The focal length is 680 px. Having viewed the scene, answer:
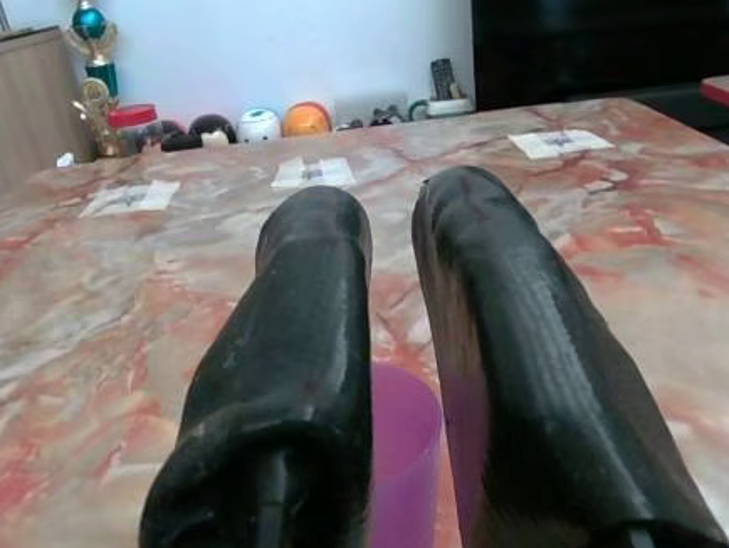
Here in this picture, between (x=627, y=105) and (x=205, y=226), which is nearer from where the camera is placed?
(x=205, y=226)

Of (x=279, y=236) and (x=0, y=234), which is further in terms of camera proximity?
(x=0, y=234)

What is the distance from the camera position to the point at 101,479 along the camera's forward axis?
354 millimetres

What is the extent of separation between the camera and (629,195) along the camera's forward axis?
63.7 cm

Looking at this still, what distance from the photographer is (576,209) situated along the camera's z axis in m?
0.62

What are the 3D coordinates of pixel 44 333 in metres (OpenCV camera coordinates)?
(-0.246, 0.046, 0.520)

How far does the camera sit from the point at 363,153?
34.81 inches

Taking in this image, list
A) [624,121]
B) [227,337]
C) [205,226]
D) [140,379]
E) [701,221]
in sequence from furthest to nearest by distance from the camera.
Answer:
[624,121], [205,226], [701,221], [140,379], [227,337]

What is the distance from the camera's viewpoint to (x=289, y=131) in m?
1.47

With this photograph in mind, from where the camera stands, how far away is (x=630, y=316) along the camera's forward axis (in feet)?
1.43

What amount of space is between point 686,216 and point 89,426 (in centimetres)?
49.4

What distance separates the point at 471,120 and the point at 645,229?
1.540 feet

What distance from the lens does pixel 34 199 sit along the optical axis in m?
0.87

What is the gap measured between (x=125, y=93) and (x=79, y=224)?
2.852 ft

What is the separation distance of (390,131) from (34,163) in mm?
712

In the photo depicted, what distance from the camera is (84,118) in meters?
1.44

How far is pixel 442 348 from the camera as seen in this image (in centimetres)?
8.9

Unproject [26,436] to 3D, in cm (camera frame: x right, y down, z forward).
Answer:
(-19.9, 9.6, 39.7)

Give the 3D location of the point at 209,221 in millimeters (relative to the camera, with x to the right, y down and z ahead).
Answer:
(-164, -56, 718)

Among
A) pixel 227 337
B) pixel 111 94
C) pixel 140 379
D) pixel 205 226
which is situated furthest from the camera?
pixel 111 94

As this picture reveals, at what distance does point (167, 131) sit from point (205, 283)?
1.01 metres

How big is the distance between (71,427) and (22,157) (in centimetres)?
98.4
